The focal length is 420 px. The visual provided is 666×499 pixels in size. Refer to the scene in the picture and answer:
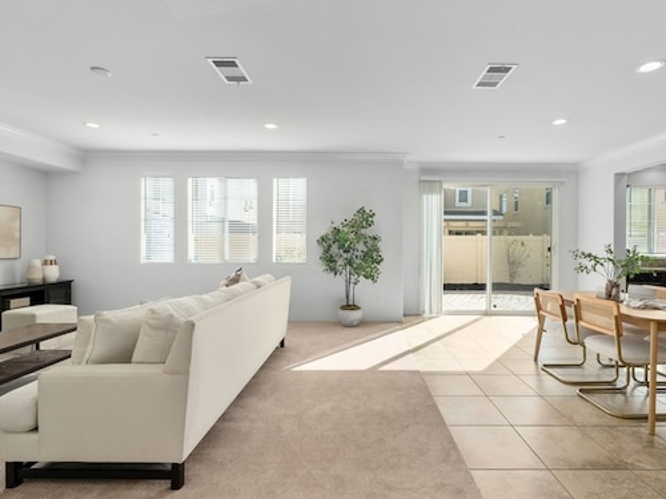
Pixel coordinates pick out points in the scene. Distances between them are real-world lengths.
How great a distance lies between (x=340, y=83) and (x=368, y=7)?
121 cm

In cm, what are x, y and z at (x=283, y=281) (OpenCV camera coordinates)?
(-55, 36, 476)

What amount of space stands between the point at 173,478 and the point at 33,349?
3160mm

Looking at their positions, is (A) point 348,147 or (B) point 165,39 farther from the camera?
(A) point 348,147

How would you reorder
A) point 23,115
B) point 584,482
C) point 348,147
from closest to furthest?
1. point 584,482
2. point 23,115
3. point 348,147

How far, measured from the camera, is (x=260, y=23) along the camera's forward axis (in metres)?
2.69

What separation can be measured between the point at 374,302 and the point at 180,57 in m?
4.53

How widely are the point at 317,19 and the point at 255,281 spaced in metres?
2.53

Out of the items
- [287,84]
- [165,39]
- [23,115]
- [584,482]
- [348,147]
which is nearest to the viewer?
[584,482]

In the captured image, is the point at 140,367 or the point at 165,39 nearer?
the point at 140,367

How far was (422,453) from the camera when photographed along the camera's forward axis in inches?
98.5

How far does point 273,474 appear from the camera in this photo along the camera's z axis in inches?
91.1

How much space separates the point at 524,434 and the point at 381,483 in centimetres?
114

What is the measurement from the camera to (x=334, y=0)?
2409mm

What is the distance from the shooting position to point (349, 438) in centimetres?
272

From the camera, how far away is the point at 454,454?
8.14ft

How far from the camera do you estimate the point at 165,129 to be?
5.40 m

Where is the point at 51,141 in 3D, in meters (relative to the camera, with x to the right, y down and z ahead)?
(-3.91, -1.51, 6.09)

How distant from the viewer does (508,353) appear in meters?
4.72

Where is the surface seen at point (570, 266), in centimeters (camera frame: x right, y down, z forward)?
(417, 30, 706)

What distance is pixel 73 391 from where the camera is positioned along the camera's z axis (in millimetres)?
2195

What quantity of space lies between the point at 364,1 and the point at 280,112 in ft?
7.47

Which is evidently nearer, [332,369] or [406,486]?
[406,486]
